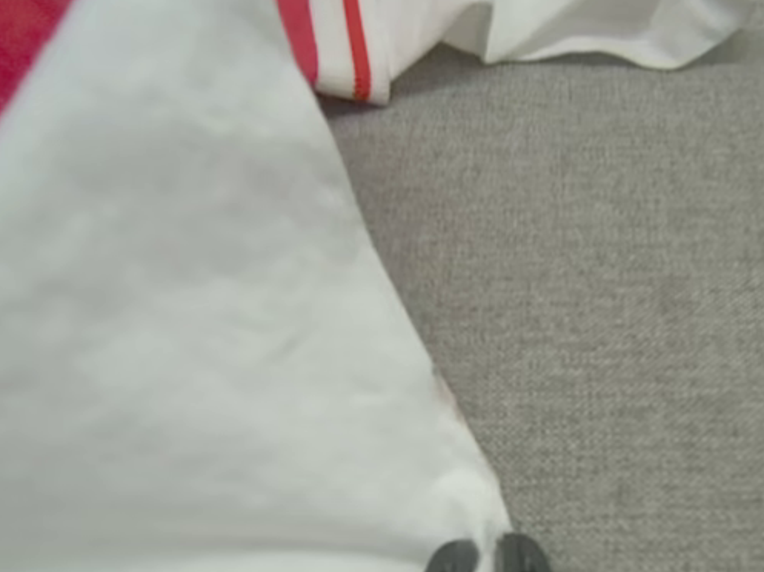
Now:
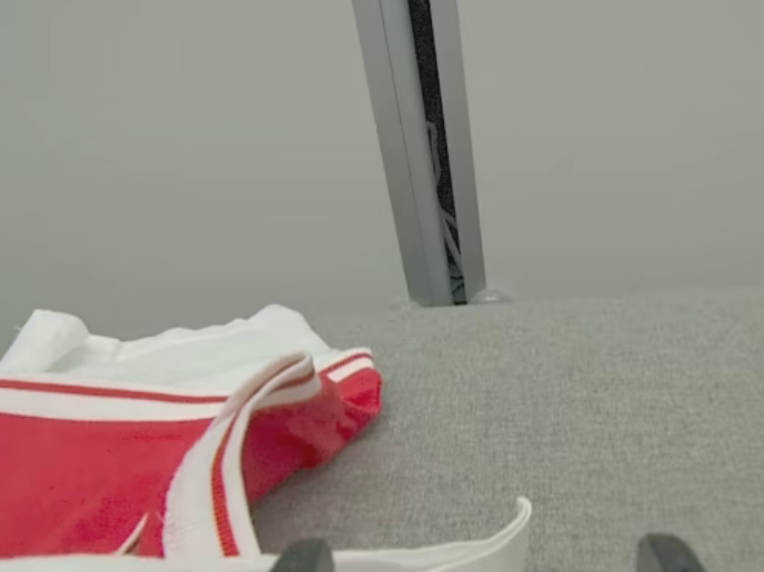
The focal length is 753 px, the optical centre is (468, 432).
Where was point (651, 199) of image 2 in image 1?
out of view
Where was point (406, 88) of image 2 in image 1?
out of view
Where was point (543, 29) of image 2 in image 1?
out of view
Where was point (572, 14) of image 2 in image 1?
out of view
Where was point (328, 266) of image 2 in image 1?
out of view
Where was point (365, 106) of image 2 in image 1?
out of view
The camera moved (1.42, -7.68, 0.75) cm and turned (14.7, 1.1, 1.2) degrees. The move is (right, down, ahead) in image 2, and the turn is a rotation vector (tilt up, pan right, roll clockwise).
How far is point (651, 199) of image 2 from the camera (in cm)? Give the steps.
In image 1: out of view, so can't triangulate
Depth by eye ≈ 53.6 cm
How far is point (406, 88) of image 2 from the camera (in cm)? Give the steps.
In image 1: out of view, so can't triangulate
Depth by eye ≈ 50.2 cm
